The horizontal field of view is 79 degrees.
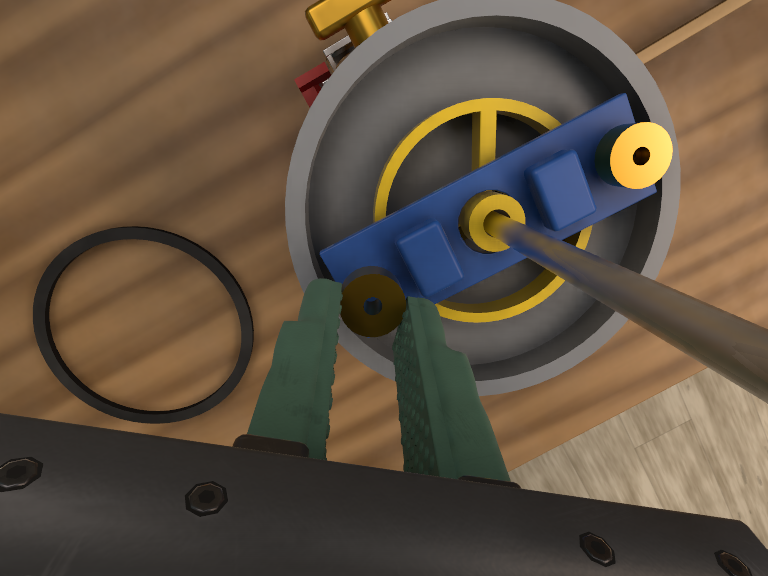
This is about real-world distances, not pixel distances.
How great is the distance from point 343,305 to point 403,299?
1.9 cm

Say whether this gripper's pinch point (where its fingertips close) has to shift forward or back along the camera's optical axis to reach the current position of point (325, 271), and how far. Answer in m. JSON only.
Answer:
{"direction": "forward", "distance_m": 0.036}

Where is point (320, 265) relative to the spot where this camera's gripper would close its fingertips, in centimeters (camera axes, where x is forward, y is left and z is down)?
(3.5, 2.1, -1.8)

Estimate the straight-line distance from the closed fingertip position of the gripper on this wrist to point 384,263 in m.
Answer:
0.03

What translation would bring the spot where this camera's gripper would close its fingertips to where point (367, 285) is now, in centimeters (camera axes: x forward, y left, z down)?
(-1.0, 0.0, -1.0)

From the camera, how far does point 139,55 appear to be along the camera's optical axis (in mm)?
280

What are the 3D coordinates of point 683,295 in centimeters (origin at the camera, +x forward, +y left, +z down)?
(7.2, -4.7, 0.1)

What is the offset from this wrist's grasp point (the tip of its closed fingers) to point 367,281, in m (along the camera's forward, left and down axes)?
(-0.010, 0.000, -0.011)

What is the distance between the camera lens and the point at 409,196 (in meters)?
0.18

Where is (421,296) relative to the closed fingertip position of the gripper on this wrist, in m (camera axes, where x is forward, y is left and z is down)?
(0.022, -0.019, -0.006)

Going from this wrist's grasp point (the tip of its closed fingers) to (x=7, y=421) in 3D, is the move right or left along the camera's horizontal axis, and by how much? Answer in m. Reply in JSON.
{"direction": "left", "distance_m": 0.042}

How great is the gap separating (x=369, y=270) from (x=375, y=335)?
2.1 cm

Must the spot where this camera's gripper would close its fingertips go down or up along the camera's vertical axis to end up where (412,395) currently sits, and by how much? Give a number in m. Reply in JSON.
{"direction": "down", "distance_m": 0.017}

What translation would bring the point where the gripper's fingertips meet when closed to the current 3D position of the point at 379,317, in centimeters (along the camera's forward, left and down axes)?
(-0.7, -0.4, 0.0)

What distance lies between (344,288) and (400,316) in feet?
0.07

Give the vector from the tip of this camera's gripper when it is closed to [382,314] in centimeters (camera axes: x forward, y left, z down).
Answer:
(-0.7, -0.5, -0.1)

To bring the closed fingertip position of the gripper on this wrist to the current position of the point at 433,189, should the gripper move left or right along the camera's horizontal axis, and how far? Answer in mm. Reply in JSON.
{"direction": "right", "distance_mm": 25}

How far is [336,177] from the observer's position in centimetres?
17.8

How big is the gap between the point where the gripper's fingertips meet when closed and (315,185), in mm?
59

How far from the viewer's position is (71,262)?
1.023 ft
